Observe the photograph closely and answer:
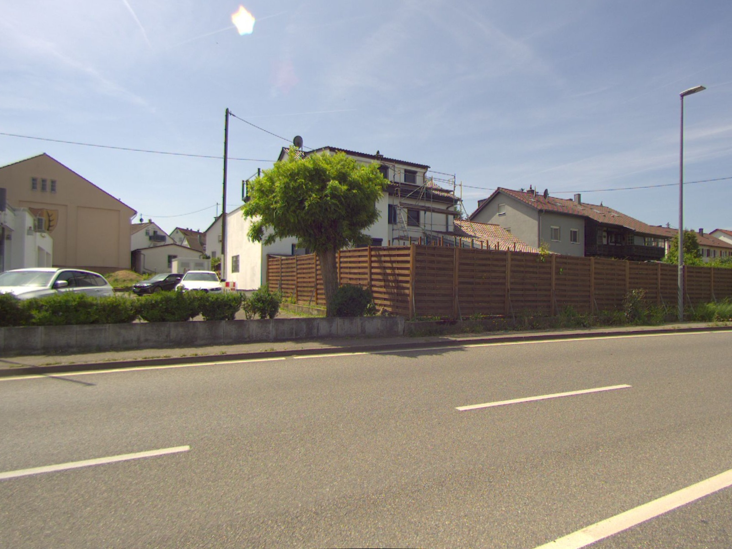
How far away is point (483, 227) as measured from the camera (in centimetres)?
3512

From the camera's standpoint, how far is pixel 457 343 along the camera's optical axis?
971cm

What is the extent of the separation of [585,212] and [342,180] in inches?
1517

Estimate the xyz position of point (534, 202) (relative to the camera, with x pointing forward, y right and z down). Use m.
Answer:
(39.10, 14.72, -6.06)

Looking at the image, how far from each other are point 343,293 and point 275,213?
234 centimetres

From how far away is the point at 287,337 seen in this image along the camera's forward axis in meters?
9.48

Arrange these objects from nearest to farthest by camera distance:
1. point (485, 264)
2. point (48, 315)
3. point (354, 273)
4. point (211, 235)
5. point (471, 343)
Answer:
point (48, 315), point (471, 343), point (485, 264), point (354, 273), point (211, 235)

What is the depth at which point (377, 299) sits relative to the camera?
12.3 metres

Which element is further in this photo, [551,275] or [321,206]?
[551,275]

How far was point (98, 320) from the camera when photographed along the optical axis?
832cm

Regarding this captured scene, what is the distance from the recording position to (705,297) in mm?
17735

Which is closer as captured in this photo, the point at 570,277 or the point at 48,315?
the point at 48,315

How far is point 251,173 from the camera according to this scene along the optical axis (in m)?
10.6

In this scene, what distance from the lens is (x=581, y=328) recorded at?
1194 centimetres

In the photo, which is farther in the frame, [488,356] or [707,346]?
[707,346]

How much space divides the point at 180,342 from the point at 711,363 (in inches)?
388

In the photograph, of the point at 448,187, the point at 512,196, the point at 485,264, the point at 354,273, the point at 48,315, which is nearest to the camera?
the point at 48,315

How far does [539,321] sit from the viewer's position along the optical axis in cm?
1286

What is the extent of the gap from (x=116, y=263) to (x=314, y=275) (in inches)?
1634

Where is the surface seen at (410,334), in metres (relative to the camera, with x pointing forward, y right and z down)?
(10.21, 1.01, 1.31)

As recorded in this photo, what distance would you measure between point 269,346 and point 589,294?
35.7 ft

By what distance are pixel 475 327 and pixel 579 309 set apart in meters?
4.69

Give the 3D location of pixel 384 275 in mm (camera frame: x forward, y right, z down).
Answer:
(12082, 495, 23)
